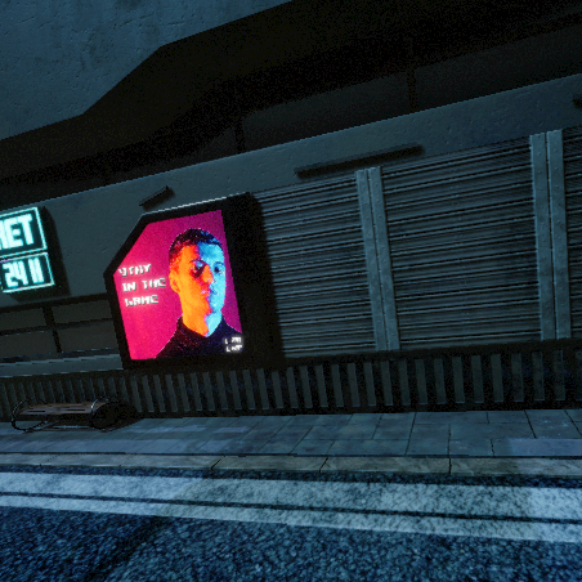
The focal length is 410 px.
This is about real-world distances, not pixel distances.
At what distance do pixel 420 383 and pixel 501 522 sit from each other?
7.39 ft

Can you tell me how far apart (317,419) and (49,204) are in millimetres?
5209

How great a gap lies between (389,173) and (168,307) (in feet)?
11.9

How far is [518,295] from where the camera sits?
4367mm

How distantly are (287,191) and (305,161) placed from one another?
0.42 m

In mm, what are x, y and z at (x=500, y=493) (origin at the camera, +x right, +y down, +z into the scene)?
(1699, 1647, 3027)

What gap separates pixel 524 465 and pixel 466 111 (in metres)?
3.68

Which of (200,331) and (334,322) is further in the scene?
(200,331)

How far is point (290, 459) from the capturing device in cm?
427

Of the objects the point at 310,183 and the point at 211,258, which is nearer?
the point at 310,183

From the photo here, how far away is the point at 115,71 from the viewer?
6.19 meters

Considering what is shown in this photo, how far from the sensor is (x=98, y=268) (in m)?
6.65

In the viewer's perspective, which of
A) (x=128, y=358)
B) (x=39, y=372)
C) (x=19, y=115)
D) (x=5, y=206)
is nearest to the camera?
(x=128, y=358)

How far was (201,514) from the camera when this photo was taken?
353 cm

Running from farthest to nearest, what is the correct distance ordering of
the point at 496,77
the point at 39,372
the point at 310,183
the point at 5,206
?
the point at 5,206
the point at 39,372
the point at 496,77
the point at 310,183

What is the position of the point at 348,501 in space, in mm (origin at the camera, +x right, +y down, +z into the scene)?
(492, 1794, 3304)

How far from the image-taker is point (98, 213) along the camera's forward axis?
6546 mm

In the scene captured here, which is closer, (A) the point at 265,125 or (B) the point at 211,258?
(B) the point at 211,258

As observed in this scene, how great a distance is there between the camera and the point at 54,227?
6.89 m

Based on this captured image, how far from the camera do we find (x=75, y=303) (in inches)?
286

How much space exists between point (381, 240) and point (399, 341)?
1252 millimetres

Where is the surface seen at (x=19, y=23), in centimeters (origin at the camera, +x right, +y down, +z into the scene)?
(-376, -371, 672)

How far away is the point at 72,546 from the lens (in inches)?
134
